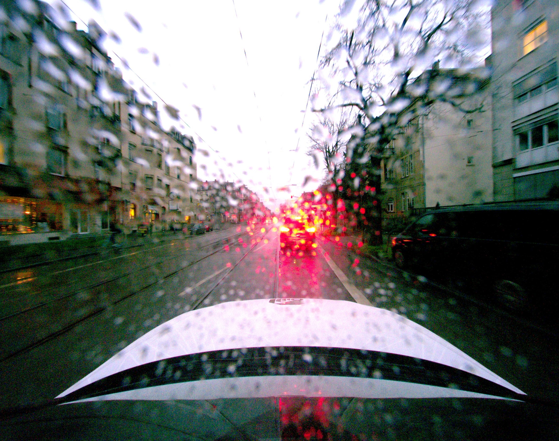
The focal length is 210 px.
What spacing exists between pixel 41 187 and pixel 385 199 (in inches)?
1267

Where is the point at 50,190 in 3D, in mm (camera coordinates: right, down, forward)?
(-17501, -2140, 15692)

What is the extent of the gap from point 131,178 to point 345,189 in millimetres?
25378

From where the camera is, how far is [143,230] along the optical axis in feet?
71.1

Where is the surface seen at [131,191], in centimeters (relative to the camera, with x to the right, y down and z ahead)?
(-1767, -322, 2431)

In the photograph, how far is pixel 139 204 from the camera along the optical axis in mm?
25753

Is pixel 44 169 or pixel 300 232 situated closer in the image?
pixel 300 232

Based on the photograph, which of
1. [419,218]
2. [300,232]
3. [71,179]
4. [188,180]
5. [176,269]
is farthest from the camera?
[188,180]

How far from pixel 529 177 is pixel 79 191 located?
32.1 m

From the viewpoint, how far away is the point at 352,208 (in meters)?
26.9

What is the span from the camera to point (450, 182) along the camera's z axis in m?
21.7

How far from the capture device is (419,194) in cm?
2208

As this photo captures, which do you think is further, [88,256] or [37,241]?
[37,241]

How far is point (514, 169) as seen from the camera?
13.1 m

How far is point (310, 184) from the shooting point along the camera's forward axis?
40.1 metres

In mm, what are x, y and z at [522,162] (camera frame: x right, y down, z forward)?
(14650, -3410, 12794)

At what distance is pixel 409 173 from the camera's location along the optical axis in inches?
939

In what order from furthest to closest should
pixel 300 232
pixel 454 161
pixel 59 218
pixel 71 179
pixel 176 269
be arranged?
pixel 454 161 > pixel 59 218 > pixel 71 179 > pixel 300 232 > pixel 176 269

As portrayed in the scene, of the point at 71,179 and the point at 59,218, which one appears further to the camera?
the point at 59,218

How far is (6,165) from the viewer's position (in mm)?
13368

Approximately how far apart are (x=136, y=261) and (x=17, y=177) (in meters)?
13.7

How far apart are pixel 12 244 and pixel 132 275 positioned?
1492 centimetres

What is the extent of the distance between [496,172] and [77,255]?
25516 mm
